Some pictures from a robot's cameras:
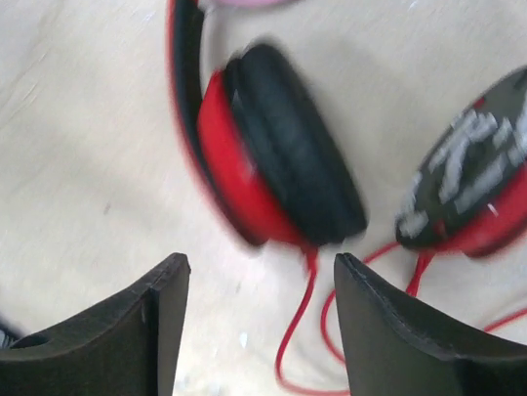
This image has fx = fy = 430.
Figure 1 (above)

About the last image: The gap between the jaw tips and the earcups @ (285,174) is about 3.2 centimeters.
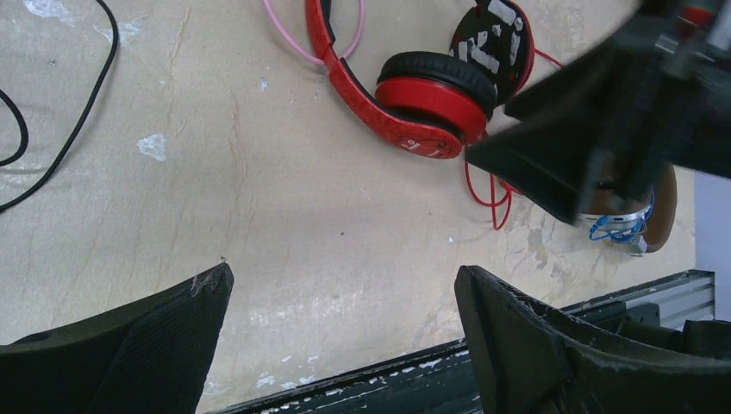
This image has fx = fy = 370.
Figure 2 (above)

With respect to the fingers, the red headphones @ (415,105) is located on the right.
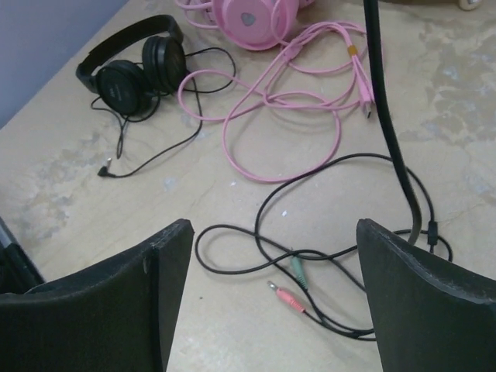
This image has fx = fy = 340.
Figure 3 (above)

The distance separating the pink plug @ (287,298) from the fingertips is 18.2 centimeters.
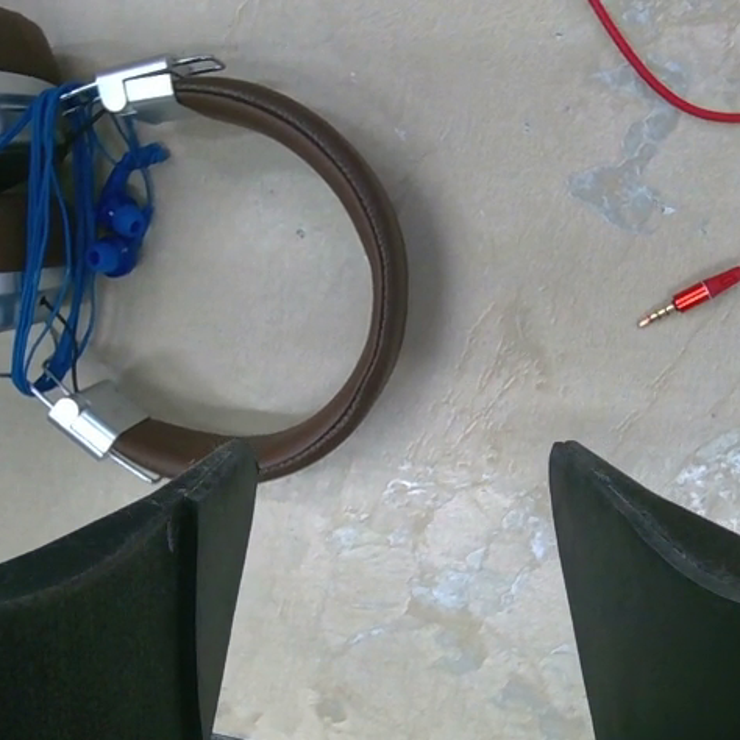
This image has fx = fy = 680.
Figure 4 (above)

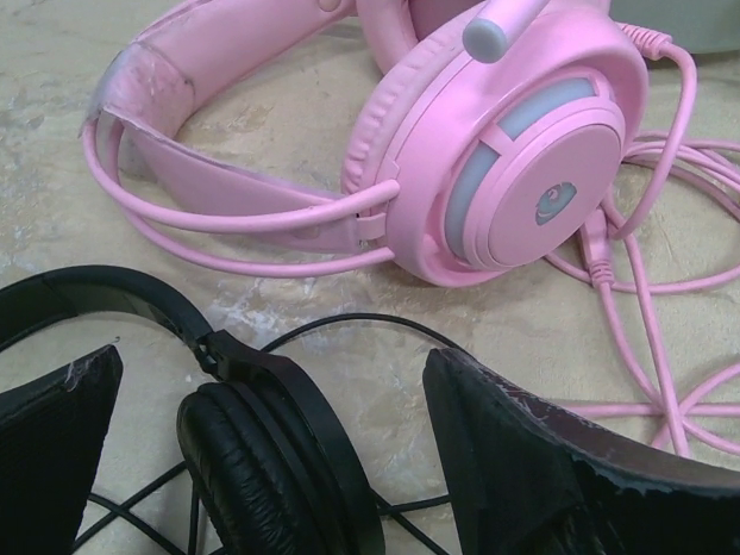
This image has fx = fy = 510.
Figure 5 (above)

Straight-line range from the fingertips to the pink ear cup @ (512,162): 8.7 centimeters.
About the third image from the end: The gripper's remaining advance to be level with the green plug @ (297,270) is 6.0 centimeters.
